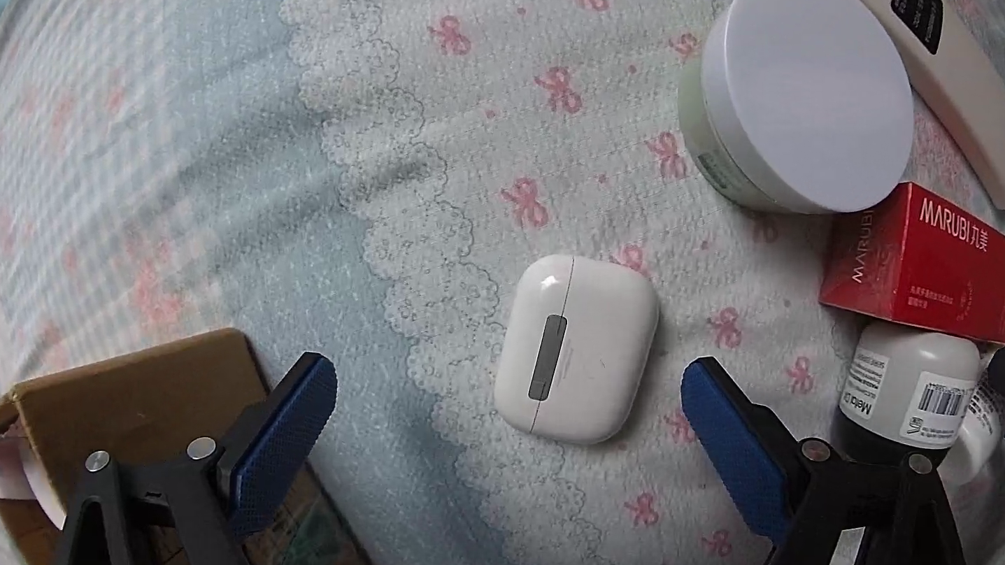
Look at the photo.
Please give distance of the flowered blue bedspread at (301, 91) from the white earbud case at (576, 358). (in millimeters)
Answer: 138
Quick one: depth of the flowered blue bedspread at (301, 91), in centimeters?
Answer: 14.3
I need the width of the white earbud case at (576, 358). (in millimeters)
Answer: 45
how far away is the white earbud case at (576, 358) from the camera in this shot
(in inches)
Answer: 5.0
